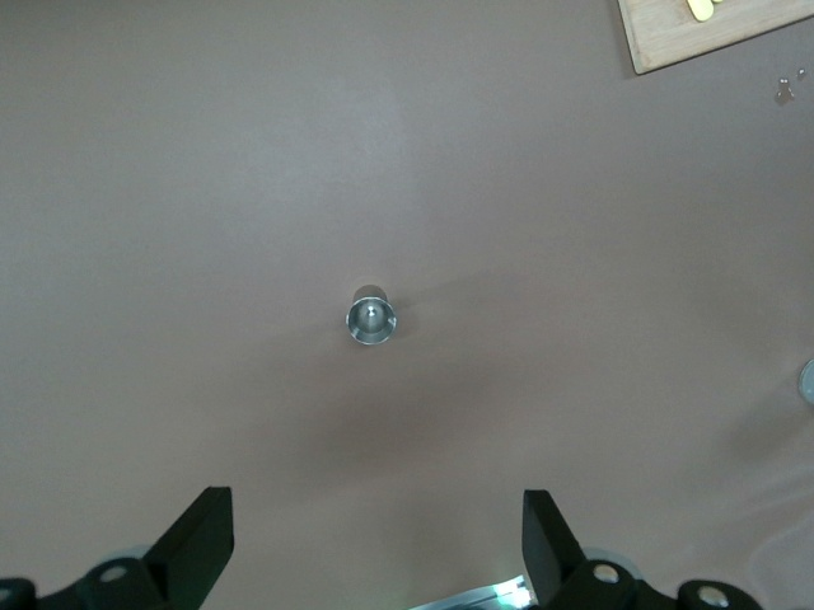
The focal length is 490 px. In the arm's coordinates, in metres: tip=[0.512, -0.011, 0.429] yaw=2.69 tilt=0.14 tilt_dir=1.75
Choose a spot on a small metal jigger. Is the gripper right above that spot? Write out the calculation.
Small metal jigger: at (372, 315)
Spot straight below the gripper: (373, 305)
Offset right in the picture ≈ -0.002 m
Offset up in the picture ≈ -0.010 m
Picture right, in the arm's axes = (cos(yaw), sin(yaw)) = (cos(2.69), sin(2.69)) = (-0.900, 0.436)
Picture up, in the arm's axes = (-sin(yaw), cos(yaw)) = (-0.436, -0.900)
Move = offset right × picture right + offset up × picture up = -0.002 × (-0.900, 0.436) + (-0.010) × (-0.436, -0.900) = (0.006, 0.008) m
Target = tip + move = (0.512, -0.011) + (0.006, 0.008) = (0.518, -0.003) m
Distance to move = √(0.006² + 0.008²) = 0.010 m
Lined up (within 0.02 m)? 0.010 < 0.02, so yes
